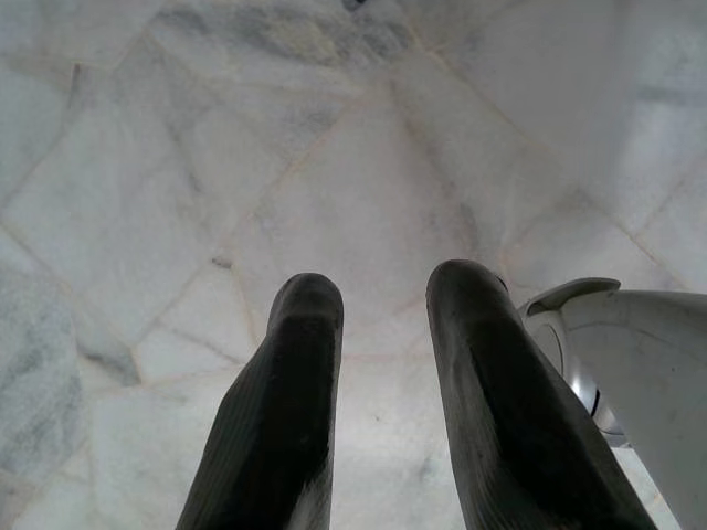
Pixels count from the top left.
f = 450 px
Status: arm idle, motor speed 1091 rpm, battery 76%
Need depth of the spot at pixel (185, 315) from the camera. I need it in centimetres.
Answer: 69.6 centimeters
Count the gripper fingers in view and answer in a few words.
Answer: Two fingers
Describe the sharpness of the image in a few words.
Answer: Somewhat soft and grainy
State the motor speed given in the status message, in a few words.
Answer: 1091 rpm
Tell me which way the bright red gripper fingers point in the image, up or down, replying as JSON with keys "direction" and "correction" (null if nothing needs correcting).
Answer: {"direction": "up", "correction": "The gripper fingers are black or dark grey, not bright red."}
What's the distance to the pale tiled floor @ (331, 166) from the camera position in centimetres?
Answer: 66.7 centimeters
